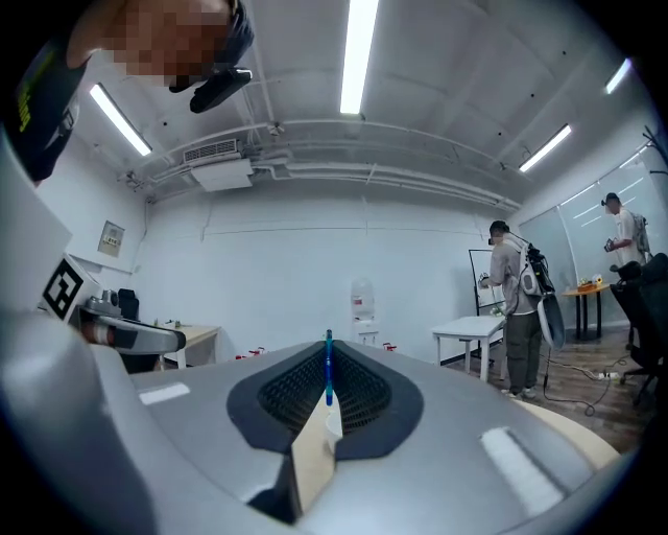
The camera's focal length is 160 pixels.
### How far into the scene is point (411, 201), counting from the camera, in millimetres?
I'd say 2485 millimetres.

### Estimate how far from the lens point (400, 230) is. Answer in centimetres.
Somewhere near 232 centimetres.

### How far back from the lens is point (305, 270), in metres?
2.07 metres or so.

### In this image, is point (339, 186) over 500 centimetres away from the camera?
no

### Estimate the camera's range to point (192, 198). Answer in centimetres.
Somewhere near 223 centimetres.

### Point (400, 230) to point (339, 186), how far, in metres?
Estimated: 1.20 metres.

